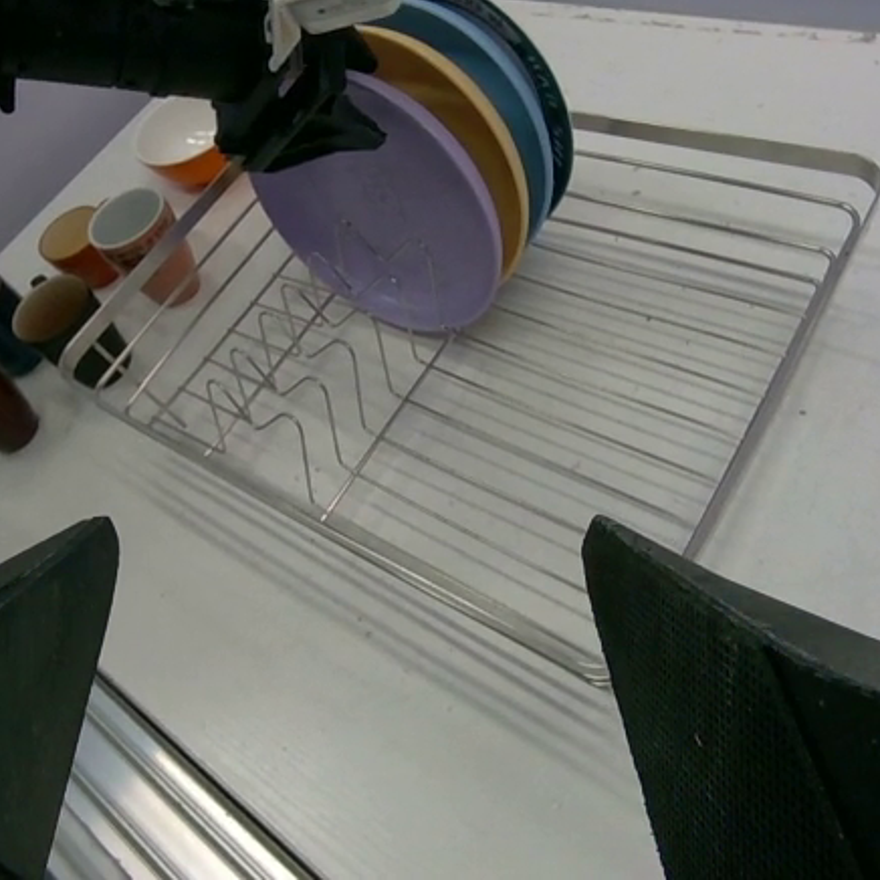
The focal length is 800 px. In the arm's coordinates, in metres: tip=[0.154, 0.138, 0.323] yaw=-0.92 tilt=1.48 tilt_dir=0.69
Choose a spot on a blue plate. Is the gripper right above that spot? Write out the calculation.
Blue plate: at (459, 37)
Going straight down, the gripper lands at: (555, 776)
Error right in the image ≈ 0.020 m (measured parallel to the ground, though from here the point appears left of the landing spot)
Error up in the image ≈ 0.346 m
Image right, in the arm's axes = (cos(yaw), sin(yaw)) = (cos(-0.92), sin(-0.92)) = (0.606, -0.796)
Image up, in the arm's axes = (-sin(yaw), cos(yaw)) = (0.796, 0.606)
Move = error right * image right + error up * image up = 0.020 * (0.606, -0.796) + 0.346 * (0.796, 0.606) = (0.288, 0.194) m
Target = tip + move = (0.154, 0.138) + (0.288, 0.194) = (0.442, 0.332) m
Distance to move = sqrt(0.288^2 + 0.194^2) = 0.347 m
Lined up (within 0.02 m)? 0.347 >= 0.02, so no
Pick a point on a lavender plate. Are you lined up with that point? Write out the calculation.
Lavender plate: at (396, 225)
Going straight down, the gripper lands at: (555, 776)
Error right in the image ≈ -0.046 m
Error up in the image ≈ 0.316 m
Image right, in the arm's axes = (cos(yaw), sin(yaw)) = (cos(-0.92), sin(-0.92)) = (0.606, -0.796)
Image up, in the arm's axes = (-sin(yaw), cos(yaw)) = (0.796, 0.606)
Move = error right * image right + error up * image up = -0.046 * (0.606, -0.796) + 0.316 * (0.796, 0.606) = (0.224, 0.228) m
Target = tip + move = (0.154, 0.138) + (0.224, 0.228) = (0.378, 0.366) m
Distance to move = sqrt(0.224^2 + 0.228^2) = 0.320 m
Lined up (within 0.02 m)? 0.320 >= 0.02, so no
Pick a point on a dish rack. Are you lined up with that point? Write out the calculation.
Dish rack: at (620, 380)
Going straight down, the gripper lands at: (555, 776)
Error right in the image ≈ 0.072 m
Error up in the image ≈ 0.229 m
Image right, in the arm's axes = (cos(yaw), sin(yaw)) = (cos(-0.92), sin(-0.92)) = (0.606, -0.796)
Image up, in the arm's axes = (-sin(yaw), cos(yaw)) = (0.796, 0.606)
Move = error right * image right + error up * image up = 0.072 * (0.606, -0.796) + 0.229 * (0.796, 0.606) = (0.226, 0.081) m
Target = tip + move = (0.154, 0.138) + (0.226, 0.081) = (0.380, 0.219) m
Distance to move = sqrt(0.226^2 + 0.081^2) = 0.240 m
Lined up (within 0.02 m)? 0.240 >= 0.02, so no
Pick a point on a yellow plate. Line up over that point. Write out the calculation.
Yellow plate: at (412, 67)
Going straight down, the gripper lands at: (555, 776)
Error right in the image ≈ -0.007 m
Error up in the image ≈ 0.329 m
Image right, in the arm's axes = (cos(yaw), sin(yaw)) = (cos(-0.92), sin(-0.92)) = (0.606, -0.796)
Image up, in the arm's axes = (-sin(yaw), cos(yaw)) = (0.796, 0.606)
Move = error right * image right + error up * image up = -0.007 * (0.606, -0.796) + 0.329 * (0.796, 0.606) = (0.258, 0.205) m
Target = tip + move = (0.154, 0.138) + (0.258, 0.205) = (0.412, 0.343) m
Distance to move = sqrt(0.258^2 + 0.205^2) = 0.330 m
Lined up already (within 0.02 m)? 0.330 >= 0.02, so no
